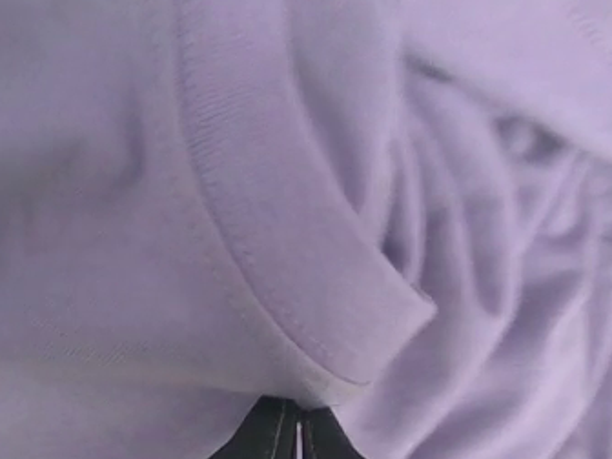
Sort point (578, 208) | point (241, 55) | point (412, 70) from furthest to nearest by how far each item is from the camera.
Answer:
point (578, 208), point (412, 70), point (241, 55)

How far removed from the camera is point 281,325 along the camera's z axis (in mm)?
141

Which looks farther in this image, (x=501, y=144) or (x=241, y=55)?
(x=501, y=144)

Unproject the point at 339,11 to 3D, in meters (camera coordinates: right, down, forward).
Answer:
(0.007, -0.042, 0.146)

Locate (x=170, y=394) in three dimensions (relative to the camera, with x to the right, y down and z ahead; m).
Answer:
(-0.029, 0.035, 0.149)

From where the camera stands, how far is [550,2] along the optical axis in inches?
7.01

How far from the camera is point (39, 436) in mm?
148

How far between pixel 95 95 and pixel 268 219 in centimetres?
4.0

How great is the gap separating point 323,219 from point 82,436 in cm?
7.0

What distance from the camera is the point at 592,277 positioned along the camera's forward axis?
21.3 cm

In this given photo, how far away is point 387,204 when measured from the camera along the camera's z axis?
159 millimetres

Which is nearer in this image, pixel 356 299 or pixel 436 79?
pixel 356 299

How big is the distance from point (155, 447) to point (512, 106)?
11.7 centimetres

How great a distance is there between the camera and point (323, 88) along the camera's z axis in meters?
0.147

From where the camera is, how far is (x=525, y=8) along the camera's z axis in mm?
175

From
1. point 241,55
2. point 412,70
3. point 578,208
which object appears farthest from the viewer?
point 578,208

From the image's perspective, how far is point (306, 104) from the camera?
0.147 metres

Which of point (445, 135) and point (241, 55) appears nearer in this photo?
point (241, 55)

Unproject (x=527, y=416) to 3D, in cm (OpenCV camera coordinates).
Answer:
(6.4, 5.3, 20.0)

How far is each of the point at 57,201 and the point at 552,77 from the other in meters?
0.121

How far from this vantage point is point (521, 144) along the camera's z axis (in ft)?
0.629

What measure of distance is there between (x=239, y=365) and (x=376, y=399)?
48mm
